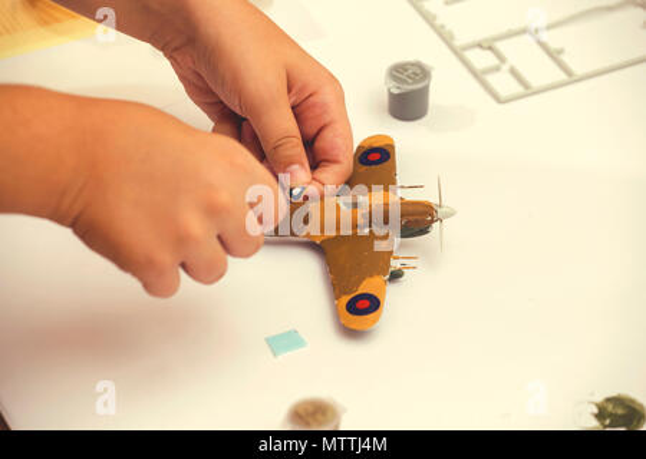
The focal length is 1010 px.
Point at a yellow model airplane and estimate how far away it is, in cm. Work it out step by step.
Position in the image: (363, 231)
Edge pixels: (346, 326), (385, 135)
Size in the image = √((385 - 346)² + (326 - 135)²) = 195 px
Real size ≈ 13.6 cm
Distance from the camera = focal length × real size / size in the image = 1010 × 13.6 / 195 = 70.4 cm
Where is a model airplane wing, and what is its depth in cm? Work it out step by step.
Position in the image: (362, 248)
Edge pixels: (353, 329), (376, 135)
Size in the image = √((376 - 353)² + (329 - 135)²) = 195 px
Real size ≈ 13.4 cm
Distance from the camera = focal length × real size / size in the image = 1010 × 13.4 / 195 = 69.4 cm
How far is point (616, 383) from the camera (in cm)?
63.4
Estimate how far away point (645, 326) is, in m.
0.657
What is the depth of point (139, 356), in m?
0.674
